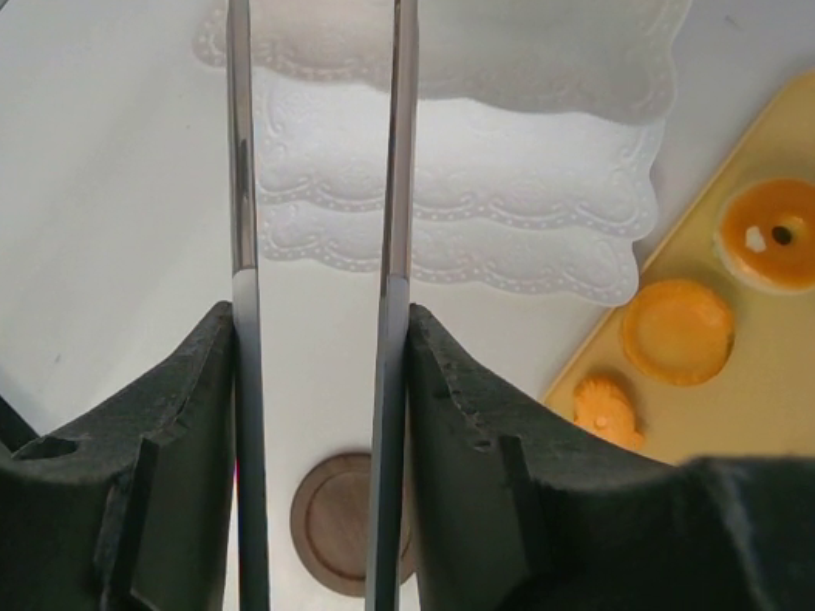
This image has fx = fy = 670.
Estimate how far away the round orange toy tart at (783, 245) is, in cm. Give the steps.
Real size ≈ 6.6 cm
Endpoints: (783, 180), (783, 293)
Apparent size = 293 - 180 = 113 px
Depth = focal length · real size / apparent size = 670 · 6.6 / 113 = 39.1 cm
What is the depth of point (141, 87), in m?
0.50
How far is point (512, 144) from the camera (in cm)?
32.3
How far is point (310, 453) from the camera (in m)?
0.45
